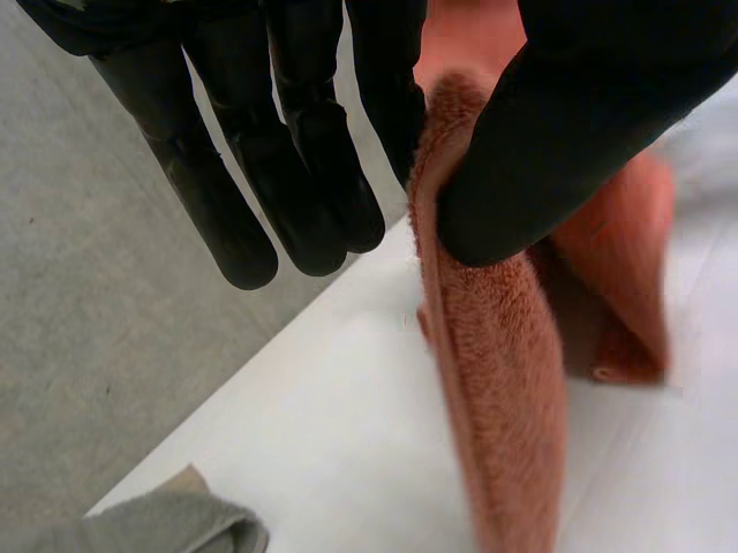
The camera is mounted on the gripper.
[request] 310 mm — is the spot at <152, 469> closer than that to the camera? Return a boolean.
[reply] false
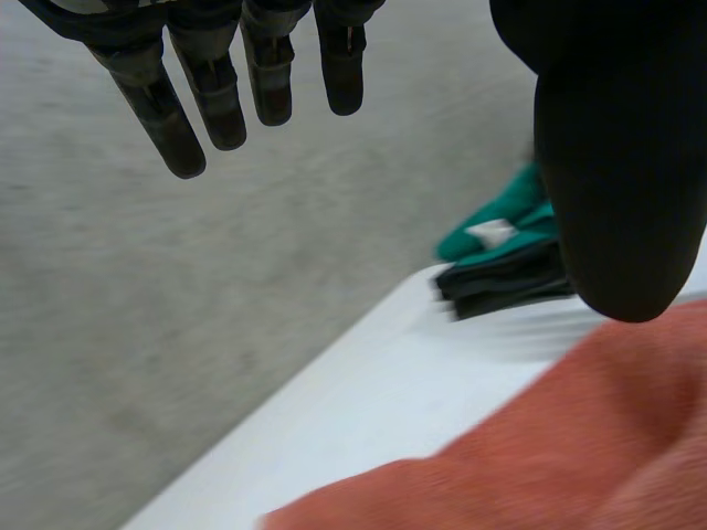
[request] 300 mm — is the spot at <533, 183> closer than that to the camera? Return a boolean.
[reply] false
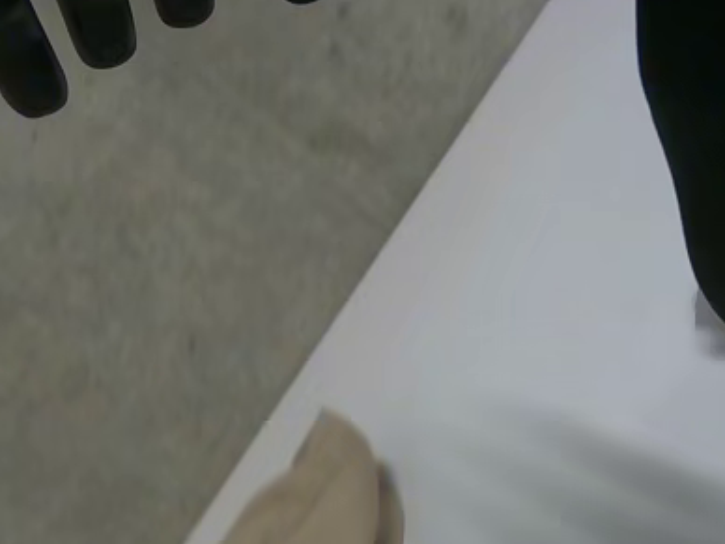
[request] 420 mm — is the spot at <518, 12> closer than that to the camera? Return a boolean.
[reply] false
